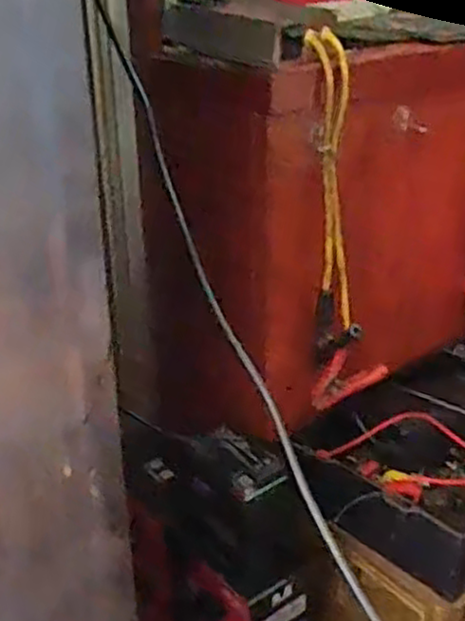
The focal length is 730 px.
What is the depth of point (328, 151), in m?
0.689
